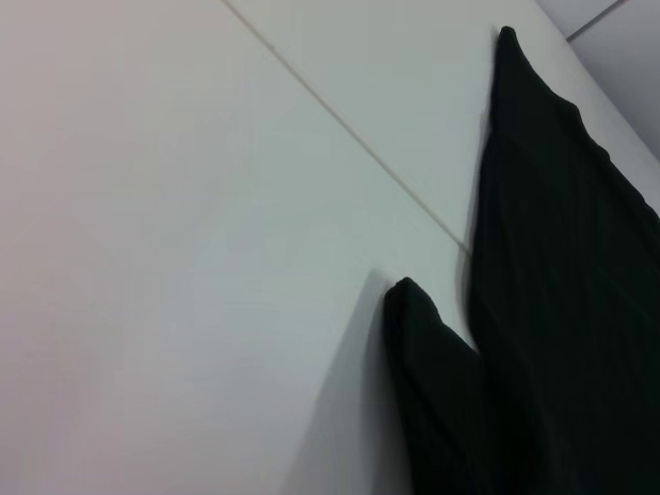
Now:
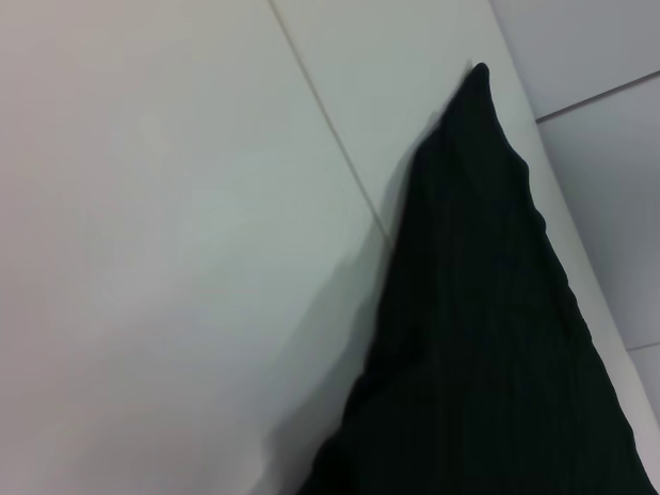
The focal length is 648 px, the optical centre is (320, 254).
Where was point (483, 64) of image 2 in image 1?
[507, 27]
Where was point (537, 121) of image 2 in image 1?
[568, 39]
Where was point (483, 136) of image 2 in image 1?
[529, 103]
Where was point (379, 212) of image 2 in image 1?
[471, 245]
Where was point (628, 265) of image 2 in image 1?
out of view
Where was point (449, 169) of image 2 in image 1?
[512, 162]
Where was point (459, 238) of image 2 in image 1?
[540, 226]
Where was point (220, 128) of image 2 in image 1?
[343, 257]
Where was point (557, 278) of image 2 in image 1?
[633, 204]
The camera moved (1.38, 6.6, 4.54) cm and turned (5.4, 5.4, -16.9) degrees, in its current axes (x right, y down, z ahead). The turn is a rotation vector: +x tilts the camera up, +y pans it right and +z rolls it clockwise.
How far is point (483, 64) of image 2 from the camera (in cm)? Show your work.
In image 1: (507, 27)
Lens distortion: small
Corrected for the turn = (507, 27) rotated by (-5.4, -5.4, 16.9) degrees = (485, 149)
Disparity in y = 149 - 64 = 85 px
Pixels from centre = 149 - 254 = -105 px
Depth = (focal length * move down - pixels from centre * move ahead) / disparity = (648 * 6.6 - (-105) * 4.54) / 85 = (4276.8 - (-476.7)) / 85 = 4753.5 / 85 = 55.9 cm
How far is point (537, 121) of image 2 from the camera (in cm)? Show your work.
In image 1: (568, 39)
Lens distortion: small
Corrected for the turn = (568, 39) rotated by (-5.4, -5.4, 16.9) degrees = (536, 178)
Disparity in y = 178 - 121 = 57 px
Pixels from centre = 178 - 254 = -76 px
Depth = (focal length * move down - pixels from centre * move ahead) / disparity = (648 * 6.6 - (-76) * 4.54) / 57 = (4276.8 - (-345.04)) / 57 = 4621.84 / 57 = 81.1 cm
